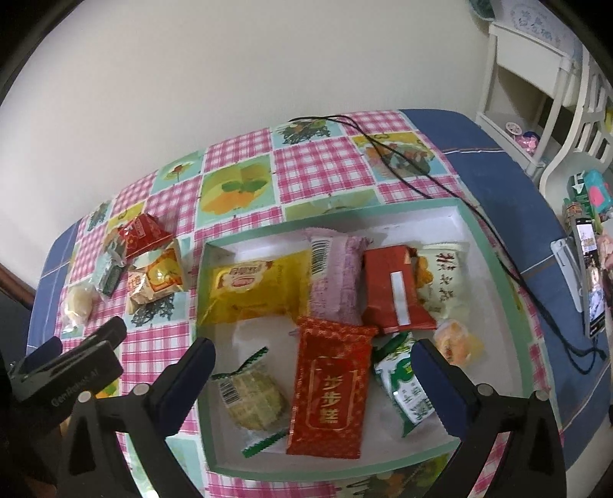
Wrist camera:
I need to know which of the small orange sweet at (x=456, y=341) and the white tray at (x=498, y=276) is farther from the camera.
The white tray is the farther one.

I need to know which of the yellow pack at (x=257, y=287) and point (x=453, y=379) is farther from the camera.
The yellow pack at (x=257, y=287) is the farther one.

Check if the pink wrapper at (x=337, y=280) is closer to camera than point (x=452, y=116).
Yes

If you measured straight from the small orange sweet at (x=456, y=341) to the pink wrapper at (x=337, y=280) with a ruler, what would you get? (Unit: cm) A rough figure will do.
That's roughly 11 centimeters.

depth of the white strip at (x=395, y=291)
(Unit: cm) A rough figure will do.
Looks like 18 centimeters.

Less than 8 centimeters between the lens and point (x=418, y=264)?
No

